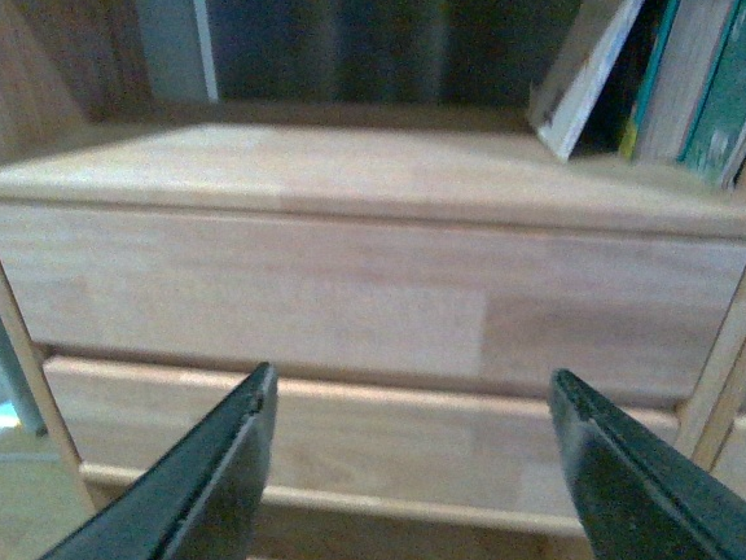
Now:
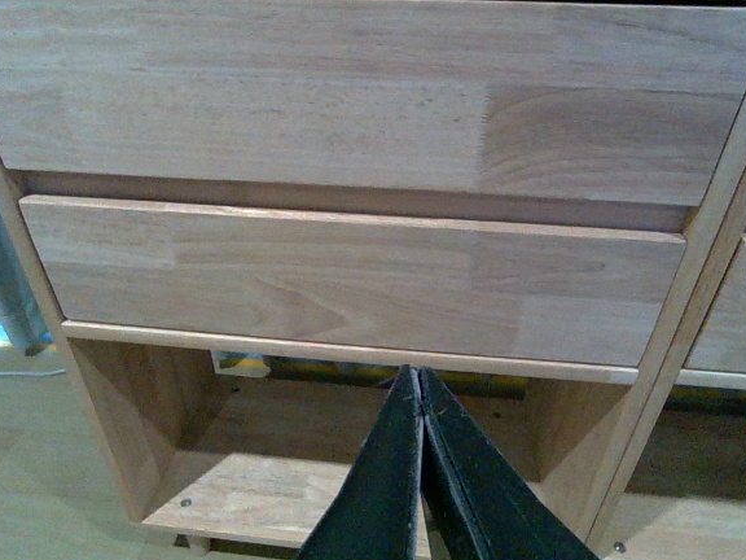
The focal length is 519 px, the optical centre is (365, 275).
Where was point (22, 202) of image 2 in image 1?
[46, 368]
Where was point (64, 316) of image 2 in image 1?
[80, 460]
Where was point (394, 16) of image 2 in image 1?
[397, 239]
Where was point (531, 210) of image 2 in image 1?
[530, 390]
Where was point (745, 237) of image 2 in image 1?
[736, 421]
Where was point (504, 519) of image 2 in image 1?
on the gripper
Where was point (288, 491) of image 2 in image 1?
out of view
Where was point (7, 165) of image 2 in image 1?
[33, 337]
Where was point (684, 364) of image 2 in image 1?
hidden
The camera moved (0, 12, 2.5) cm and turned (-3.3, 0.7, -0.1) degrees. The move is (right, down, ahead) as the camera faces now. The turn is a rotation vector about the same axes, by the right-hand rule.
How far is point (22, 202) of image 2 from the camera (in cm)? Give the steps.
In image 1: (46, 368)
Lens distortion: small
With the camera's turn undone = (46, 368) rotated by (3.3, -0.7, 0.1) degrees = (40, 337)
Parallax in y = 337 - 202 = 135 px
Pixels from centre = 337 - 275 = 62 px
Depth = (focal length × move down - pixels from centre × move ahead) / parallax = (519 × 12 - 62 × 2.5) / 135 = (6228 - 155) / 135 = 6073 / 135 = 45.0 cm
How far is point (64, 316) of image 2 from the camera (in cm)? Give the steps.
In image 1: (80, 460)
Lens distortion: small
With the camera's turn undone = (80, 460) rotated by (3.3, -0.7, 0.1) degrees = (77, 428)
Parallax in y = 428 - 316 = 112 px
Pixels from centre = 428 - 275 = 153 px
Depth = (focal length × move down - pixels from centre × move ahead) / parallax = (519 × 12 - 153 × 2.5) / 112 = (6228 - 382.5) / 112 = 5845.5 / 112 = 52.2 cm
